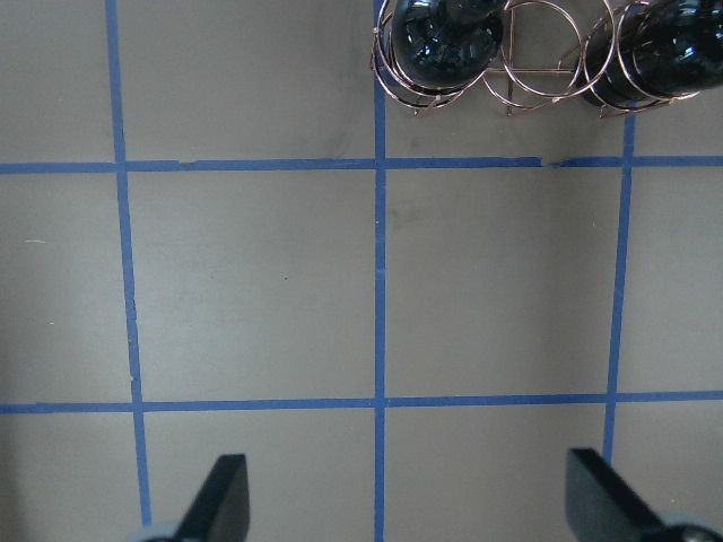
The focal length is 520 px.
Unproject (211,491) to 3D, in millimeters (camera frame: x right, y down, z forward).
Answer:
(-37, 53, 122)

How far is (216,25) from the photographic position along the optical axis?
1.552ft

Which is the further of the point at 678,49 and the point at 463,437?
the point at 463,437

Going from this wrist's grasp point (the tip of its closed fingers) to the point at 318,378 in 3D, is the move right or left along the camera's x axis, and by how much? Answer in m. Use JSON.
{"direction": "left", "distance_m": 0.062}

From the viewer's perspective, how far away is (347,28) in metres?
0.476

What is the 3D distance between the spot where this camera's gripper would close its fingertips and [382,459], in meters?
0.410

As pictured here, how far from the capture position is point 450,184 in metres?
0.501

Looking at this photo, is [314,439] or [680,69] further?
[314,439]

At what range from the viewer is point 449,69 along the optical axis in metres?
0.324

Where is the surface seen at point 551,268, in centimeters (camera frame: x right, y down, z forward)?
(18.2, 0.1, 51.7)

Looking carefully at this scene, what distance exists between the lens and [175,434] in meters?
0.536

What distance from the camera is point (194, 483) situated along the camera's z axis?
0.545 meters

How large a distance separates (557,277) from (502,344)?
0.286 feet

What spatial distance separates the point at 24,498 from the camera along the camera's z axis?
543mm

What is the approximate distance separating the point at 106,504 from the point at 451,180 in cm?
48.9

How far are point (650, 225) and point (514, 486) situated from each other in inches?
11.91

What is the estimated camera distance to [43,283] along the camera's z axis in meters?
0.507

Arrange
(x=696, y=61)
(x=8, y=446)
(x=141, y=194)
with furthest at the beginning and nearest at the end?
(x=8, y=446) → (x=141, y=194) → (x=696, y=61)

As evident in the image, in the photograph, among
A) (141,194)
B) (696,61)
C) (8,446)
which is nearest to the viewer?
(696,61)

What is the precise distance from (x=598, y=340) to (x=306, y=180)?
334 millimetres

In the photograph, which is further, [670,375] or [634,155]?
[670,375]

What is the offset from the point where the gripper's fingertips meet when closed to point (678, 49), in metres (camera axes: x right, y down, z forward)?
(0.184, -0.198, 0.167)

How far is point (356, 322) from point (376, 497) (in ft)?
0.631

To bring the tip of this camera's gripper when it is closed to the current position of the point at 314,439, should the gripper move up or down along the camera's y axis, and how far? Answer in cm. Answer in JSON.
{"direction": "down", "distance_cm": 11.9}

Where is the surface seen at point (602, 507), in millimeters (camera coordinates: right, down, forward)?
(55, 56, 122)

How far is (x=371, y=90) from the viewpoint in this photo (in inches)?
19.12

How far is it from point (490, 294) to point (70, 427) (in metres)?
0.448
